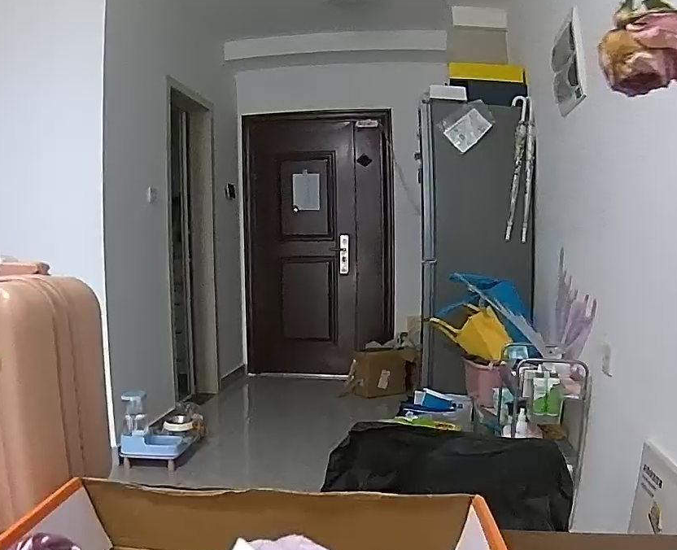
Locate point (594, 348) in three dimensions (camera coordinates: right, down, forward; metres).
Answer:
(0.843, 0.201, 1.864)

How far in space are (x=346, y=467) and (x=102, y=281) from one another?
192.0cm

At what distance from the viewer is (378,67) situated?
4678 mm

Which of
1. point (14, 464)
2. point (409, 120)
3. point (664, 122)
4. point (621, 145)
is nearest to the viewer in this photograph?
point (14, 464)

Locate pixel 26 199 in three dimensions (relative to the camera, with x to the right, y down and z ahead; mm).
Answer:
(-1506, -443, 2718)

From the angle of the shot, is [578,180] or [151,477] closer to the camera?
[578,180]

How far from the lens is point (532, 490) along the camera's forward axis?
3.550 feet

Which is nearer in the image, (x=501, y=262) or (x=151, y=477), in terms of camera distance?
(x=151, y=477)

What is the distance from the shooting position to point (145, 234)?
3171mm

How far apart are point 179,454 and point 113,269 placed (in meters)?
0.990

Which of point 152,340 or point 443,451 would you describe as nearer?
point 443,451

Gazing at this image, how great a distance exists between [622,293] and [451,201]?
4.660 feet

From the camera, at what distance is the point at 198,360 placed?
3966 millimetres

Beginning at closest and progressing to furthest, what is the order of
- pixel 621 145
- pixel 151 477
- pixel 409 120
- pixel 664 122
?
pixel 664 122
pixel 621 145
pixel 151 477
pixel 409 120

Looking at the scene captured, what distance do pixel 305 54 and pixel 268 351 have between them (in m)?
2.444

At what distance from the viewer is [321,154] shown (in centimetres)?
484.1

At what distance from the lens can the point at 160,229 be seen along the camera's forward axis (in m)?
3.405

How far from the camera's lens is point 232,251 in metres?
4.669

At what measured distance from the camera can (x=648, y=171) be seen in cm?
140.9

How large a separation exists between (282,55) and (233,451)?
10.039 feet

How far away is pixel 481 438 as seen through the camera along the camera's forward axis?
1167mm

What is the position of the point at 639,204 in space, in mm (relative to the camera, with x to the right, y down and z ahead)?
(804, -229, 1486)

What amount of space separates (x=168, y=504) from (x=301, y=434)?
3041 mm
